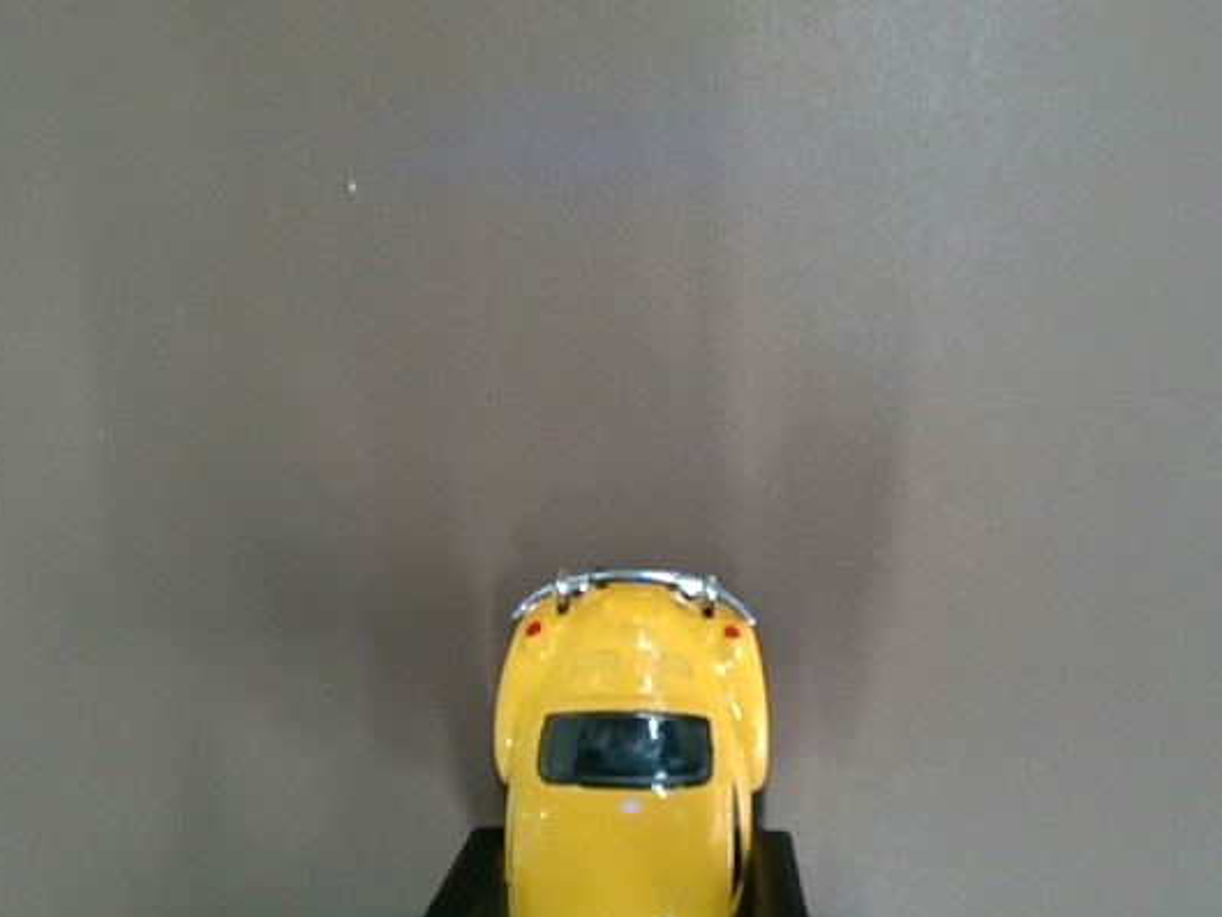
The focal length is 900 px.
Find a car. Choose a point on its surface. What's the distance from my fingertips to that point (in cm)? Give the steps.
Where the fingertips would meet: at (634, 883), depth: about 16.4 cm
Car: at (629, 717), depth: about 13.7 cm
Forward = object depth - fingertip depth = 13.7 - 16.4 = -2.7 cm
Right of the fingertips: about 0.1 cm
Down from the fingertips: about -3.5 cm
Distance = sqrt(forward^2 + right^2 + down^2) = sqrt((-2.7)^2 + 0.1^2 + (-3.5)^2) = 4.4 cm
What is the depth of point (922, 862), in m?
0.17
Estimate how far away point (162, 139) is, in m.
0.15
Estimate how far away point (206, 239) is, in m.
0.15
